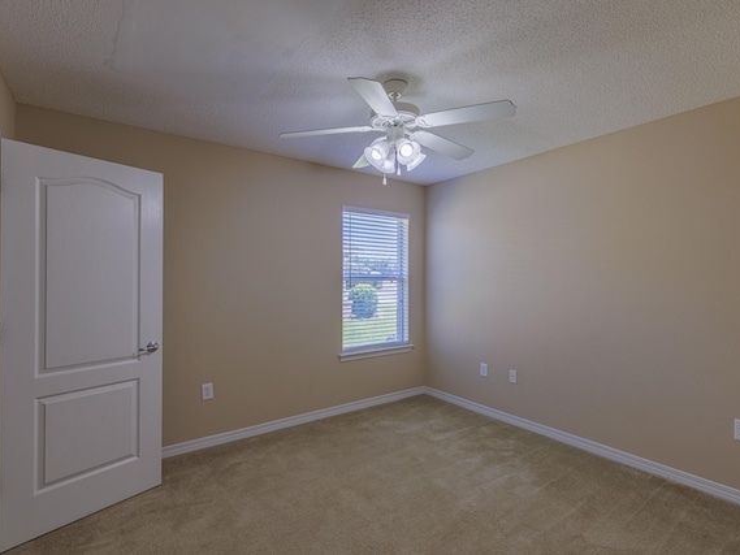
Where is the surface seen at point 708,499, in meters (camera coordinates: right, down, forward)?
(2.05, 1.34, 2.31)

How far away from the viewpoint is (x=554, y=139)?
300cm

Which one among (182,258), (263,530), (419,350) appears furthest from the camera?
(419,350)

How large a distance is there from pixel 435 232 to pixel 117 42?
3.23 meters

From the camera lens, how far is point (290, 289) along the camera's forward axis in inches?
137

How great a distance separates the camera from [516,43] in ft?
5.85

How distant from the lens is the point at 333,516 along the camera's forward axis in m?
2.16

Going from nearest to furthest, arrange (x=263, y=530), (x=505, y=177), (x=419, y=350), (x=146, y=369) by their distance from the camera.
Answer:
(x=263, y=530) < (x=146, y=369) < (x=505, y=177) < (x=419, y=350)

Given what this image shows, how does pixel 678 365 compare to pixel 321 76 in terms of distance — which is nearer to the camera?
pixel 321 76

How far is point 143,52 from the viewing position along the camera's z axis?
6.16 ft

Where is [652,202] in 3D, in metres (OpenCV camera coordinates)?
(1.95, -0.52, 2.65)

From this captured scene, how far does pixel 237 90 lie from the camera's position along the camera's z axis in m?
2.23

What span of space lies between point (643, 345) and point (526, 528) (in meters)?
1.53

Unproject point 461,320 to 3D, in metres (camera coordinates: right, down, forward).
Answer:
(0.96, 0.45, 4.05)

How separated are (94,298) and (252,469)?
4.98 feet

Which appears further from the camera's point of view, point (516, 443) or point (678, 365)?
point (516, 443)

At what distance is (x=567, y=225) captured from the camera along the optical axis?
10.3 ft

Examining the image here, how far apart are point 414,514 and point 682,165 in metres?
2.76

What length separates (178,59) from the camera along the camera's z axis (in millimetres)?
1916

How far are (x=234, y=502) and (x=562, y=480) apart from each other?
2100 millimetres

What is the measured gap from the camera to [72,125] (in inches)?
101

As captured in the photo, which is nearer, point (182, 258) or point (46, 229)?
point (46, 229)

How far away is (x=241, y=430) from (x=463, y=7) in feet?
10.6
